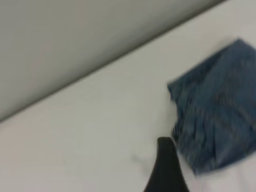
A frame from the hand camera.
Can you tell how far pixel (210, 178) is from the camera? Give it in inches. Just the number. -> 19.0
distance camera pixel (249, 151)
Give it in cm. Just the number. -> 45.9
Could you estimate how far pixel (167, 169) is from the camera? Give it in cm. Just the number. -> 9.5
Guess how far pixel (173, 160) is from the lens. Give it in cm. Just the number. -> 10.1
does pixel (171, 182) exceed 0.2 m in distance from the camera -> No.
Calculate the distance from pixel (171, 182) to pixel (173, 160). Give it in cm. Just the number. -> 1.6
